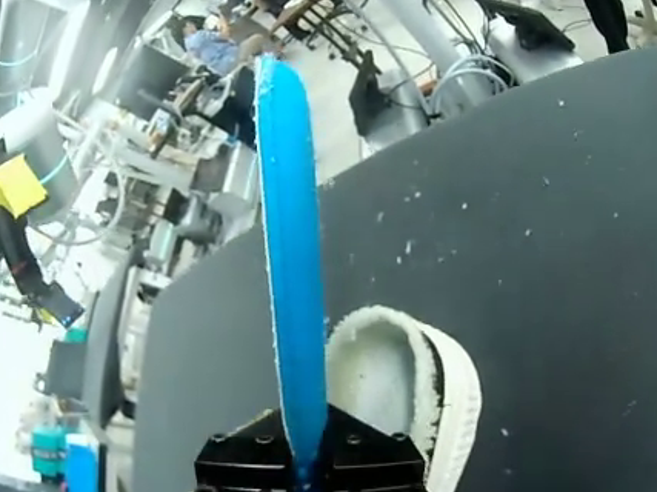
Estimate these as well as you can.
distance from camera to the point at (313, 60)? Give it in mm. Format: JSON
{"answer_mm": 2610}
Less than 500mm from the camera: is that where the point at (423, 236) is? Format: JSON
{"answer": true}
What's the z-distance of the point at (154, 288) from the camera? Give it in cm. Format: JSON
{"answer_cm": 115.7}
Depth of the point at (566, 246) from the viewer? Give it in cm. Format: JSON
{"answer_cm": 13.1}
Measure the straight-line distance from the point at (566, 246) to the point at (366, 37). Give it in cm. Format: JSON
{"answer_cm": 260.0}
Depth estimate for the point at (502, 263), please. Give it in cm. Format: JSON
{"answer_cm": 15.4}
